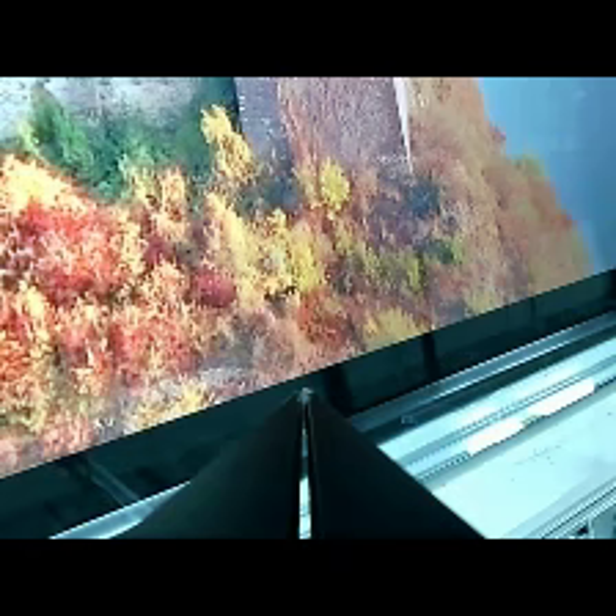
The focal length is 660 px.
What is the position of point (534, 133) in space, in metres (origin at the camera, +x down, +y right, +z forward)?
(-0.135, 0.180, 0.480)

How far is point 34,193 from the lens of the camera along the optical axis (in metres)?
0.293

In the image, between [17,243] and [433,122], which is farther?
[433,122]

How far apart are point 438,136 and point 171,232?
19.9cm

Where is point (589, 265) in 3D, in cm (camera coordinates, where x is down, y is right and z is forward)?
(-4.2, 23.8, 52.0)

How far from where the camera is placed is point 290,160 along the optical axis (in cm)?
36.6

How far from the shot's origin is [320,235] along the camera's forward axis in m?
0.378

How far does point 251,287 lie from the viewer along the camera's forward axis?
355 mm

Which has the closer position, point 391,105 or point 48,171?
point 48,171

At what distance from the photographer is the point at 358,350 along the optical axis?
39.4 centimetres

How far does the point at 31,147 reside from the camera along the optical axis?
0.291m

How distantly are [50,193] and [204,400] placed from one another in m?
0.126

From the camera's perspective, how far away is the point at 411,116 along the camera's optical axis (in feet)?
1.359

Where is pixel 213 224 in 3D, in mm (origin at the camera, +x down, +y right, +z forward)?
(-49, -38, 341)

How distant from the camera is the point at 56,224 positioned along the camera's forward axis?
29.8 cm

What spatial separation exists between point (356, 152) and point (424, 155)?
56mm

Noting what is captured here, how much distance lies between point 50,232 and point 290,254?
0.423 feet

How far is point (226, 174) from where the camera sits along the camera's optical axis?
1.132 ft

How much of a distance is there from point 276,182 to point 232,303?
7.2 centimetres

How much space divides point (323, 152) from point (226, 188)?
6.7cm

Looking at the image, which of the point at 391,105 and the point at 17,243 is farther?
the point at 391,105
